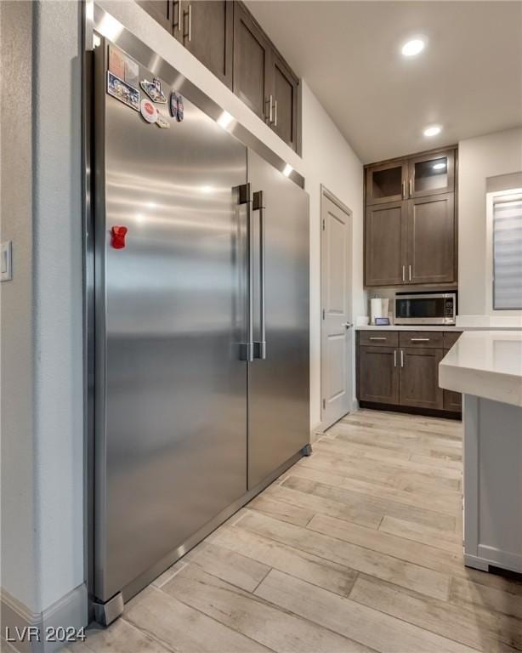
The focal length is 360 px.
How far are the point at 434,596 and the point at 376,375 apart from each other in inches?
112

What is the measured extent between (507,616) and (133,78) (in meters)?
2.19

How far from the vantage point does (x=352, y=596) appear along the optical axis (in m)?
1.29

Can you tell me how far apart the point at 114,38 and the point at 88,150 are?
18.2 inches

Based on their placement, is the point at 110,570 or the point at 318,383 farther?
the point at 318,383

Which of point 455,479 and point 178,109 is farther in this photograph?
point 455,479

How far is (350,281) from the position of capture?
3902mm

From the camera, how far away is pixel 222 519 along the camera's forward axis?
1741mm

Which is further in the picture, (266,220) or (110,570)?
(266,220)

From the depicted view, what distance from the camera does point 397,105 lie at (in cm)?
321

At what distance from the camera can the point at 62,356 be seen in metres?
1.10

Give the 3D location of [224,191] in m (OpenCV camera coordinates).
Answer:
(-0.17, -0.64, 1.71)

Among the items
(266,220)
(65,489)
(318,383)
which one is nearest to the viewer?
(65,489)

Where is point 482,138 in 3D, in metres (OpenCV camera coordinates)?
(2.31, -1.97, 3.78)

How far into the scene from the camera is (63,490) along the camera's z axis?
110 cm

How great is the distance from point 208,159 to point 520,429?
5.39 feet

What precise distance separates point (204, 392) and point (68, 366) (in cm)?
60

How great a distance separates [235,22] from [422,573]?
115 inches

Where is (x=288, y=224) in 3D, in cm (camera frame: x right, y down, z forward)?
(18, -65, 233)

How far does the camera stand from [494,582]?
4.44ft

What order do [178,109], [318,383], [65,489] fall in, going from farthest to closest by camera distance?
[318,383] → [178,109] → [65,489]

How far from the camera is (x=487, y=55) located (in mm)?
2604

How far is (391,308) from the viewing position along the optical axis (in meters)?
4.46
